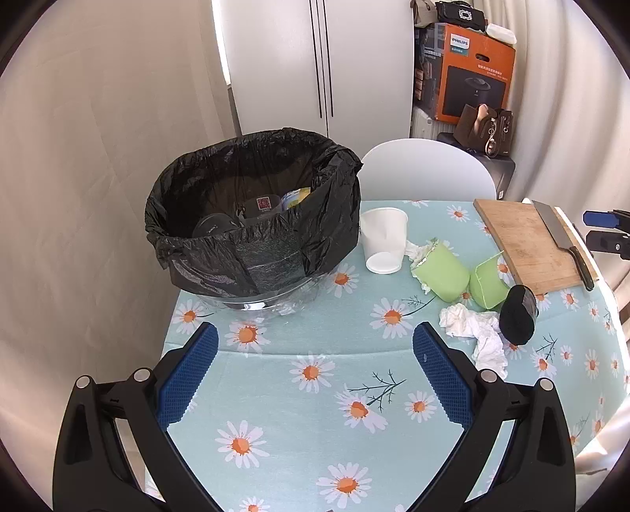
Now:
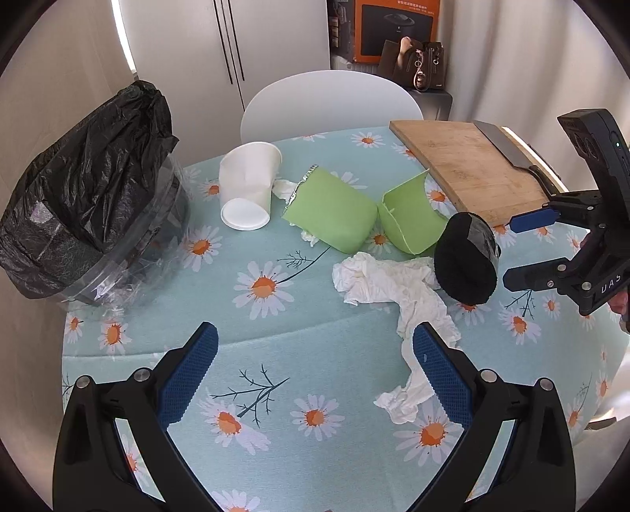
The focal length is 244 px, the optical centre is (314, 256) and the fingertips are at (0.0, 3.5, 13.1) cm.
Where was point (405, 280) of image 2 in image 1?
[482, 325]
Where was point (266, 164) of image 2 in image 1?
[401, 229]
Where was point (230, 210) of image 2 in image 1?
[375, 258]
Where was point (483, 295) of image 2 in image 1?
[523, 340]
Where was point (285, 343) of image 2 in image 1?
[406, 356]
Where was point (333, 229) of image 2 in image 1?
[445, 286]
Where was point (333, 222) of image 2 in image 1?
[445, 281]
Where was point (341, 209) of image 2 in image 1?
[452, 273]
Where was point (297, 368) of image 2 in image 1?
[412, 373]
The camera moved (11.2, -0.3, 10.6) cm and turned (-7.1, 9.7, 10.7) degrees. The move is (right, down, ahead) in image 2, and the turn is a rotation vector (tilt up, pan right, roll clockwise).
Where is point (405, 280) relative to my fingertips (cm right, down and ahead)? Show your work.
Match in image 1: (482, 325)
Lens distortion: too large to triangulate
Depth by eye ≈ 19.4 cm
Right of the camera ≈ 7.6 cm
Down from the camera ≈ 2.0 cm
Offset = (right, down, depth) - fingertips = (7.6, 2.0, 19.4) - (0.0, 3.5, 13.1) = (7.6, -1.5, 6.3) cm
Between the fingers? no
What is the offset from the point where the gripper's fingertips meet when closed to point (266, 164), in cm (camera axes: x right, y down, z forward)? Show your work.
Match in image 1: (401, 229)
Lens distortion: too large to triangulate
Depth by eye ≈ 25.4 cm
Right of the camera ≈ -5.4 cm
Down from the camera ≈ -10.2 cm
Offset = (right, down, depth) - fingertips = (-5.4, -10.2, 25.4) - (0.0, 3.5, 13.1) = (-5.4, -13.7, 12.3) cm
Between the fingers? no
